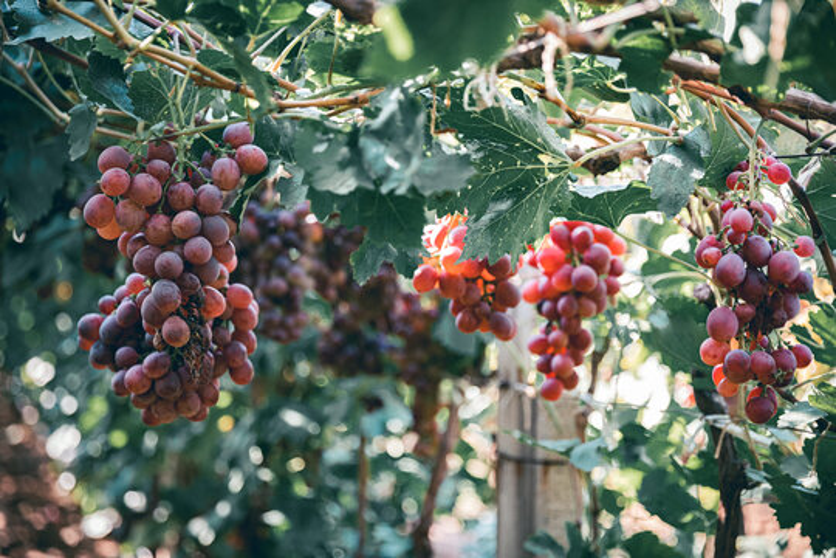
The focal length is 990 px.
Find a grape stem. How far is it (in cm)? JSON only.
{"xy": [620, 146], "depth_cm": 86.5}
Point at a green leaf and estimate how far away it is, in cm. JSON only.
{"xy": [508, 179], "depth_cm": 90.5}
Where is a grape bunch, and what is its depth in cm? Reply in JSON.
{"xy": [172, 279], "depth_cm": 83.1}
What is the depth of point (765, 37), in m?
0.72
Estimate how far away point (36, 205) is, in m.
1.26
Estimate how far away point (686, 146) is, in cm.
87.6
